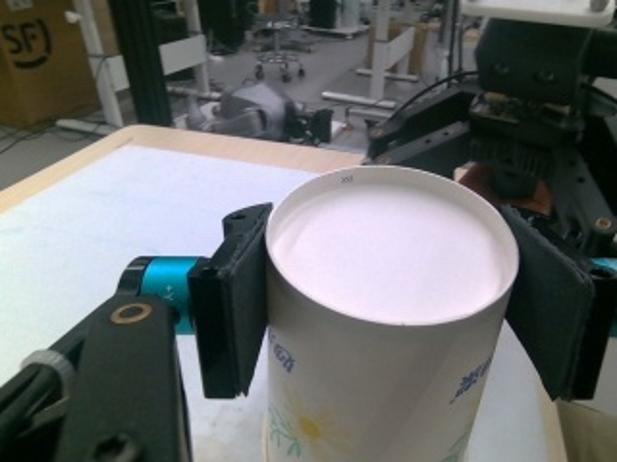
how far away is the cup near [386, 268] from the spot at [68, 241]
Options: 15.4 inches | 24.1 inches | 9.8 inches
15.4 inches
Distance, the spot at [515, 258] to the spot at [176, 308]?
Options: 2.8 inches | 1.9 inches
2.8 inches
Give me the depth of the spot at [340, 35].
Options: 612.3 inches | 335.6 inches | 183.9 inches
183.9 inches
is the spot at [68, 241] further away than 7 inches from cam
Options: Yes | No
Yes
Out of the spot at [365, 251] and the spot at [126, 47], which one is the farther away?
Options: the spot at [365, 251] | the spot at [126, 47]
the spot at [126, 47]
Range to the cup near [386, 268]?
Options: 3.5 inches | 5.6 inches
3.5 inches
